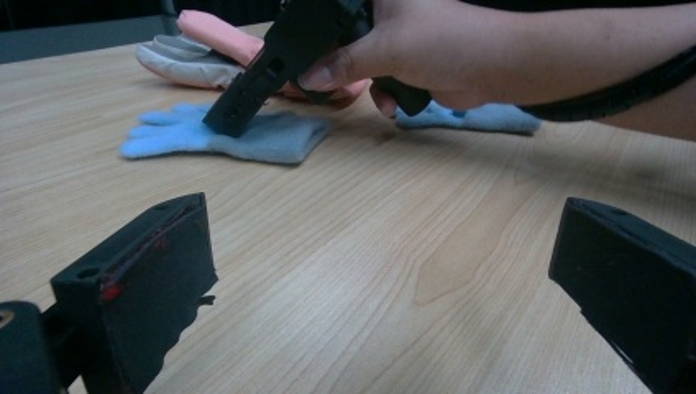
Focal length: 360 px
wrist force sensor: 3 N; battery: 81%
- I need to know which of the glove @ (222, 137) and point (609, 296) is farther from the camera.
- the glove @ (222, 137)
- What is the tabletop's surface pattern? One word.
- Woodgrain
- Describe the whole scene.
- A person's hand holds a black device over a light wooden table, with its tip at a light blue glove. Another blue item lies to the right, and pink and greyish-white items are at the back. Two black gripper jaws show at the lower left and right.
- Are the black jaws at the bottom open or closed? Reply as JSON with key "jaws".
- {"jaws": "open"}
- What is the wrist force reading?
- 3 N
